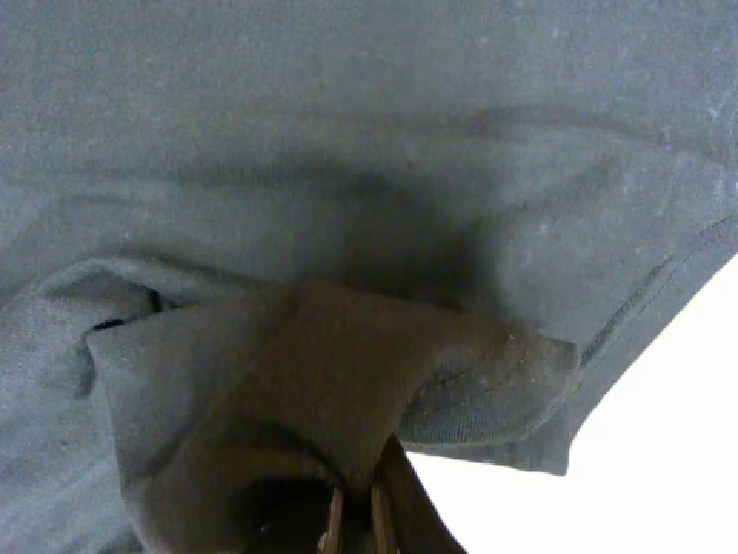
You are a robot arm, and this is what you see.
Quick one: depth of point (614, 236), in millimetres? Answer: 191 millimetres
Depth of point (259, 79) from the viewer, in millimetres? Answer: 169 millimetres
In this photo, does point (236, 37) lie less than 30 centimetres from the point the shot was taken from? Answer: yes
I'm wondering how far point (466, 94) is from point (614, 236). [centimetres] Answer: 7.7 centimetres
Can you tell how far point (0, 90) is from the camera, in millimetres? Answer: 159 millimetres
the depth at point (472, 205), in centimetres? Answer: 18.4 centimetres
